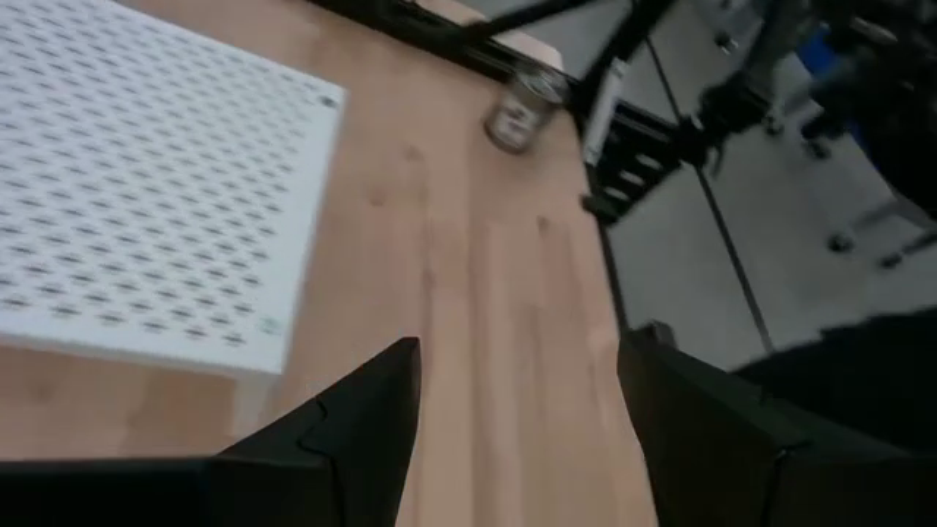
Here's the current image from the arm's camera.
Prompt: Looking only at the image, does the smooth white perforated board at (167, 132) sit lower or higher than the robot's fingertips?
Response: higher

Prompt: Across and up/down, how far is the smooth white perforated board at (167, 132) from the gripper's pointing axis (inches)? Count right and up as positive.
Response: [-7.0, 1.5]

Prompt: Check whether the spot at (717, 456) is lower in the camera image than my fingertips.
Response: yes

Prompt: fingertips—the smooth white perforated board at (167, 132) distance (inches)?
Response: 9.7

